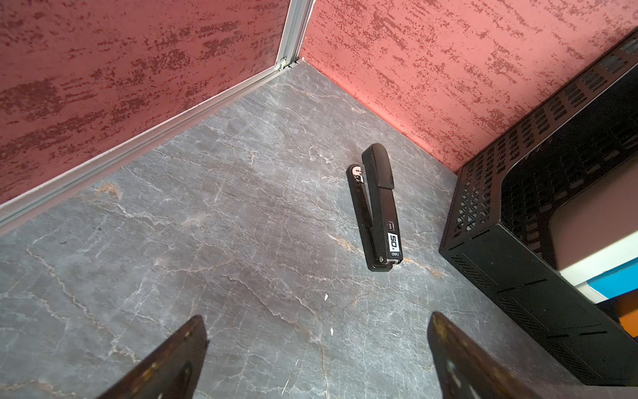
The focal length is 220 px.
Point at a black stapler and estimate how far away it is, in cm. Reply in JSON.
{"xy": [380, 207], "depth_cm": 26.4}
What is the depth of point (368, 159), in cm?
29.3
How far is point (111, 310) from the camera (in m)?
0.163
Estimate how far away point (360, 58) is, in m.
0.454
